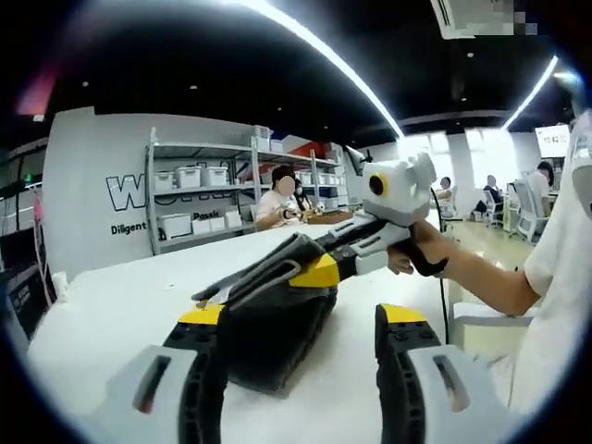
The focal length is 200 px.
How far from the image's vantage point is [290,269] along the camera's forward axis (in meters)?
0.178

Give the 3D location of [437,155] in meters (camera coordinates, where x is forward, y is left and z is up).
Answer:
(4.537, -4.168, 1.991)

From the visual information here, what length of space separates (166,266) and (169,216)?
172.8 cm

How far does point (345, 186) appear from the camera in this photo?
5.182 meters

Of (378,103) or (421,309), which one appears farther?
(378,103)

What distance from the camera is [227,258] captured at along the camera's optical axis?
730 millimetres

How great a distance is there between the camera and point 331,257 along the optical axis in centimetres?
18.1

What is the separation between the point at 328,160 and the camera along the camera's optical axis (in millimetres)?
4688

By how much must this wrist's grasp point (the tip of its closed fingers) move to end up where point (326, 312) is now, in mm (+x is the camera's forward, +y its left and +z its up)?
(126, -40, -75)

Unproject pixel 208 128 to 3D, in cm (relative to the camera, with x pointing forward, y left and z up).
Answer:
(280.1, 155.5, 160.6)

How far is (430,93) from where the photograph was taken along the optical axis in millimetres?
2841

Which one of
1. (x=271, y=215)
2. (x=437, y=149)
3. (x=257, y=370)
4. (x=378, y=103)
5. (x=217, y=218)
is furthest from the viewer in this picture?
(x=437, y=149)

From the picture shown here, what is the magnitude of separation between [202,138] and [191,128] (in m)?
0.262

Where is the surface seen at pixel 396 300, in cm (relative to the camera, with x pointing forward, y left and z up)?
(28.7, -16.7, -13.5)

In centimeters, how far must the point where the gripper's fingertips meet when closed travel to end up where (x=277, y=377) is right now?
10.2

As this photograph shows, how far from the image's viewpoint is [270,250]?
806 mm

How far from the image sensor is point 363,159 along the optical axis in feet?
7.405

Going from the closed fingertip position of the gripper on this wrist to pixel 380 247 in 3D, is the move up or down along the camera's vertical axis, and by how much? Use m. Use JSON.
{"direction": "up", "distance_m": 0.026}

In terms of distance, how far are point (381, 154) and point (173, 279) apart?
6.370 metres

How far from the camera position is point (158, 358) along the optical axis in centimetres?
4.3

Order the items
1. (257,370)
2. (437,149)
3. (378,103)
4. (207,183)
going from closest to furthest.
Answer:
(257,370)
(207,183)
(378,103)
(437,149)

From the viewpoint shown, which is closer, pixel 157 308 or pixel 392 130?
pixel 157 308

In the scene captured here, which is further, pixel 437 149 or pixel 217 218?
pixel 437 149

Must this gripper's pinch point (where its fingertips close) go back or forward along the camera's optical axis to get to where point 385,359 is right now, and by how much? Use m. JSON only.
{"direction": "back", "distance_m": 0.058}

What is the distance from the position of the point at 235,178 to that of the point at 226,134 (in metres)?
0.872

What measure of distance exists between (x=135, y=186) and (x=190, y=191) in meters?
0.951

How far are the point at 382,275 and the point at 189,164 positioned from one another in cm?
300.3
